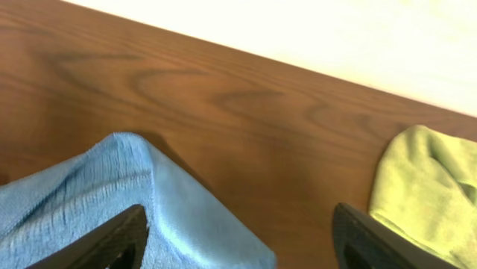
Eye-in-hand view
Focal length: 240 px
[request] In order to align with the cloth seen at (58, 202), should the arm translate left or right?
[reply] Left
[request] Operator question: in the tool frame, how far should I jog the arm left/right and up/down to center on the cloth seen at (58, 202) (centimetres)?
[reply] 15.0 cm to the left, 6.5 cm down
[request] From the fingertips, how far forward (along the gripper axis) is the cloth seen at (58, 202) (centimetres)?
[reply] 8.6 cm
